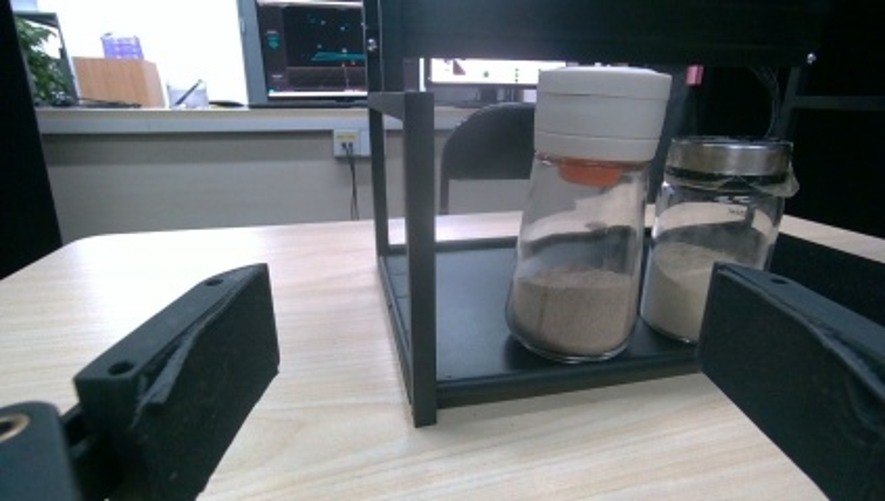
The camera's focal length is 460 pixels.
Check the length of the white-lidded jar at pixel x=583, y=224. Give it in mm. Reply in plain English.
It's about 146mm long.

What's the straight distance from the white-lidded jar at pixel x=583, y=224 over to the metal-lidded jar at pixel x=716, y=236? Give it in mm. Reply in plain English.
About 92mm.

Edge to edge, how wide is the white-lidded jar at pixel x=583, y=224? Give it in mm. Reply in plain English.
Approximately 60mm.

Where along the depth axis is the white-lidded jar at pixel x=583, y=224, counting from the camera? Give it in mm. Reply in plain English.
227mm, roughly.

